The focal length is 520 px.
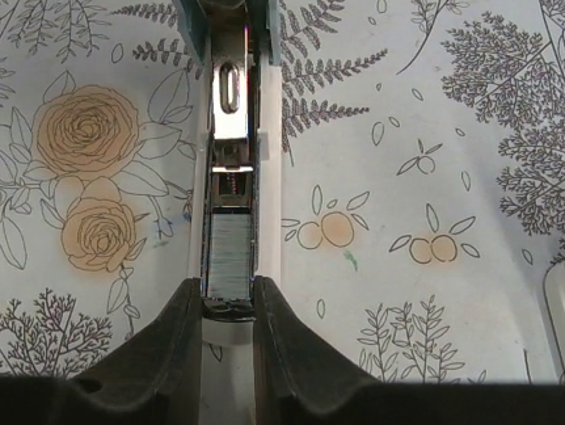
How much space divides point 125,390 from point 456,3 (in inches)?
8.17

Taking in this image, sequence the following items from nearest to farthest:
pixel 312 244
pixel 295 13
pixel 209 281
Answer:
pixel 209 281
pixel 312 244
pixel 295 13

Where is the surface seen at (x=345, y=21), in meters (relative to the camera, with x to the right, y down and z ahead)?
(0.025, -0.077, 0.212)

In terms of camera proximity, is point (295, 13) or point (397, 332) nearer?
point (397, 332)

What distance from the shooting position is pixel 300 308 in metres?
0.17

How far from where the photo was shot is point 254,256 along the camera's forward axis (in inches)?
6.13

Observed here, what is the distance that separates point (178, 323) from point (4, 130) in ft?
0.42

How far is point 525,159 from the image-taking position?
19.5 centimetres

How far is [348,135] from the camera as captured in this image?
0.19m

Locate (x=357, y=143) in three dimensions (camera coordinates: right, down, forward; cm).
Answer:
(2.7, -2.5, 19.2)

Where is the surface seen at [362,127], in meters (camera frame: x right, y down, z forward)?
(0.029, -0.031, 0.195)

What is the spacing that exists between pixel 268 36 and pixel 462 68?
88 mm

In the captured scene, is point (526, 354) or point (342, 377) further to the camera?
point (526, 354)

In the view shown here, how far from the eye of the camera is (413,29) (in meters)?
0.21

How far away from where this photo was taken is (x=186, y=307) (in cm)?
11.4

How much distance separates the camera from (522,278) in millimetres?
179

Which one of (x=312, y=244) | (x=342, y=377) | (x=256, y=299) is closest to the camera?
(x=342, y=377)

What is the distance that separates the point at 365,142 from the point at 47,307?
0.12 metres

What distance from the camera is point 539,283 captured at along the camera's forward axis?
17.9 cm

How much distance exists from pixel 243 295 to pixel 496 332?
84mm

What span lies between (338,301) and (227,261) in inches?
1.62

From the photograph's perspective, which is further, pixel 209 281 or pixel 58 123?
pixel 58 123

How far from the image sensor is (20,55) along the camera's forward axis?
0.20 meters
